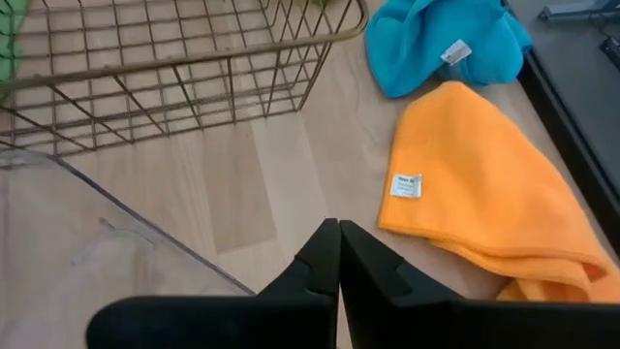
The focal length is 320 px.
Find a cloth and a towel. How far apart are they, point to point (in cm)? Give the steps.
Cloth: pixel (417, 27), depth: about 28.4 cm
Towel: pixel (479, 197), depth: about 25.0 cm
Gap in the image plane: about 15.6 cm
Depth gap = 28.4 - 25.0 = 3.4 cm
Total distance = sqrt(gap in the image plane^2 + depth gap^2) = sqrt(15.6^2 + 3.4^2) = 16.0 cm
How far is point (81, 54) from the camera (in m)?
0.279
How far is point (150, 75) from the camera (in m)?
0.281
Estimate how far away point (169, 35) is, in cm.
29.9
